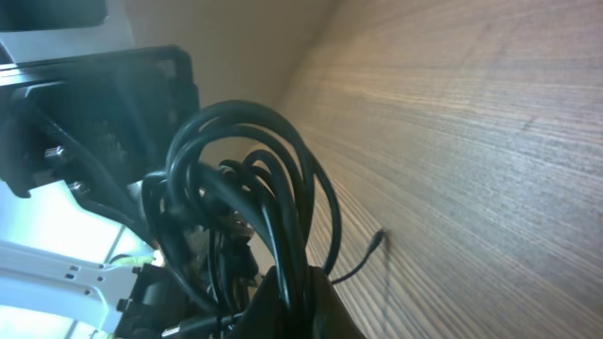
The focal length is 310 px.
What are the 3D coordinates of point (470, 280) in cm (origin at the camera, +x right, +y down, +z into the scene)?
(11.6, 7.5, 20.4)

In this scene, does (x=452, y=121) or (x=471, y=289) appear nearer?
(x=471, y=289)

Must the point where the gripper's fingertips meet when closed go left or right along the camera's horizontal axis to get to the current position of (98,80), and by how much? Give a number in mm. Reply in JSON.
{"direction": "left", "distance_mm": 87}

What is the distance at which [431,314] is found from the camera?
21.6 centimetres

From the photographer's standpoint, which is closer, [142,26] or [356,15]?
[356,15]

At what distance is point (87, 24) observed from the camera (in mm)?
130

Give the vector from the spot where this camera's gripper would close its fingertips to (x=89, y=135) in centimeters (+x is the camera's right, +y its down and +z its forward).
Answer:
(-9.3, -5.0, 4.0)

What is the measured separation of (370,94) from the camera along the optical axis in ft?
1.41

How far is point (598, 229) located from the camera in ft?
0.53

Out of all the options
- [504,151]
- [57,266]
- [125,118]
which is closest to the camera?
[125,118]

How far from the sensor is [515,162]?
0.21 metres

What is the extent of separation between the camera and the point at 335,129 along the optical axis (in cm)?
47.6

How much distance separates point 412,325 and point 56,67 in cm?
26.4

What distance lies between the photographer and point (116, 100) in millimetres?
139

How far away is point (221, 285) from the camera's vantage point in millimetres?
138

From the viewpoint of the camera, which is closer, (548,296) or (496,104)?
(548,296)

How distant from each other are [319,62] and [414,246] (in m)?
0.55

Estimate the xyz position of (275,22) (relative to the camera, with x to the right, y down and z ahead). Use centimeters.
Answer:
(-6.2, -39.6, 82.3)

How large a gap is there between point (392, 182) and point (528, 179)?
12.6cm

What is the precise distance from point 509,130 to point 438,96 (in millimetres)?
96

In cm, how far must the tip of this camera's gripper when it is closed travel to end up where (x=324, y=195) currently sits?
32.3

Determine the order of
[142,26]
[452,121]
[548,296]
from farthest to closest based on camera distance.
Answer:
[142,26] → [452,121] → [548,296]

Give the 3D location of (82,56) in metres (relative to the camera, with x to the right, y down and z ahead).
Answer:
(-0.097, -0.050, 0.135)

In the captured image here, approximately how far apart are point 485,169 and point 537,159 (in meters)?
0.03

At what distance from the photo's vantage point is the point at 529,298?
0.561 feet

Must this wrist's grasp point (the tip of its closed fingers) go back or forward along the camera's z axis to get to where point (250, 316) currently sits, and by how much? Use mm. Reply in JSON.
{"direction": "back", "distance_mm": 33}

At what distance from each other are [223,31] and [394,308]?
30.61 inches
